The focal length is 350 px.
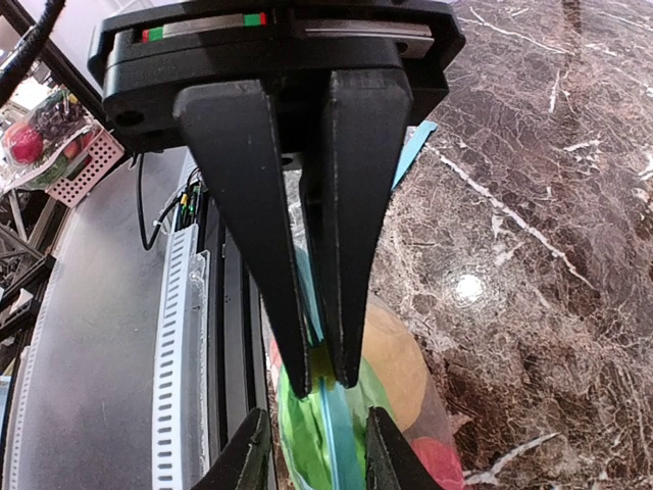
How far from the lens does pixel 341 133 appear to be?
0.231ft

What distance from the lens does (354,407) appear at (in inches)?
3.74

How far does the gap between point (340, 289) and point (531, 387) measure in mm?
168

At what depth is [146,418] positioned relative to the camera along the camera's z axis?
0.898 ft

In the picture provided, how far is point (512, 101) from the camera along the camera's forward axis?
29.8 centimetres

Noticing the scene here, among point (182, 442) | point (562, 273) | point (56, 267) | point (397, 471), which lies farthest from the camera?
point (56, 267)

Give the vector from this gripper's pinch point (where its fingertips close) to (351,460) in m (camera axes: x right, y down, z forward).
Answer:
(0.009, 0.009, -0.008)

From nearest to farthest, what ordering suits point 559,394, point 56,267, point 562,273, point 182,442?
1. point 559,394
2. point 562,273
3. point 182,442
4. point 56,267

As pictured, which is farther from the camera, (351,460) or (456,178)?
(456,178)

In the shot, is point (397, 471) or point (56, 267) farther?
point (56, 267)

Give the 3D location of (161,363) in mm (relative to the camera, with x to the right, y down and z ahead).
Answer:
(-150, 114, 303)

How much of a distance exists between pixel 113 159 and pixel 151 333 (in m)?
0.518

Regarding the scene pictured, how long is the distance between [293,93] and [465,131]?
28.2 cm

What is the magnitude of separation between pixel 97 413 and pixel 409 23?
0.426m

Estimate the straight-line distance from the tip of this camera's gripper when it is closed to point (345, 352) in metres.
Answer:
0.027

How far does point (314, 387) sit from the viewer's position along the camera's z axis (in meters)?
0.095

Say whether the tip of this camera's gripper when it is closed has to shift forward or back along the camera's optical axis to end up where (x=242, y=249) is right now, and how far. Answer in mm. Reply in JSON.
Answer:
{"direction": "back", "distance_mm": 21}

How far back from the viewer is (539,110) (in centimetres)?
27.7

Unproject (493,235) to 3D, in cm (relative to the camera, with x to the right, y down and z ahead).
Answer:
(13.0, -0.8, 23.6)

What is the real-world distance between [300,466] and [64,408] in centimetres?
42.2

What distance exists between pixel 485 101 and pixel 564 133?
0.310ft

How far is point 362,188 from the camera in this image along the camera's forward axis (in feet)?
0.245

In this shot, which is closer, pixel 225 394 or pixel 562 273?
pixel 562 273

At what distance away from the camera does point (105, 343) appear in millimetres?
360

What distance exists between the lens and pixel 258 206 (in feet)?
0.232

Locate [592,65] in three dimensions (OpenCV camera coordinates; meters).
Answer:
(0.314, -0.205, 0.276)

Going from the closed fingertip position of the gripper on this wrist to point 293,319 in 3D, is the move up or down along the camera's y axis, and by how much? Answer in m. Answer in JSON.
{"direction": "up", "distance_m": 0.035}
